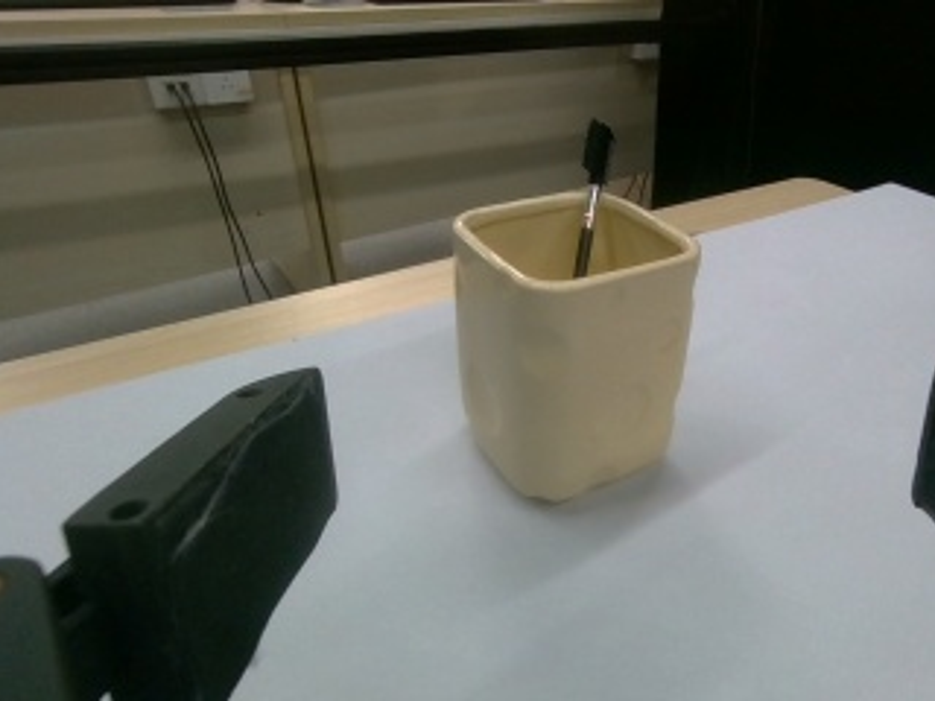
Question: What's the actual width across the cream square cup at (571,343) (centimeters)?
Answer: Something like 10 cm.

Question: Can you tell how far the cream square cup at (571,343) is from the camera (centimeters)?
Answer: Estimated at 22 cm.

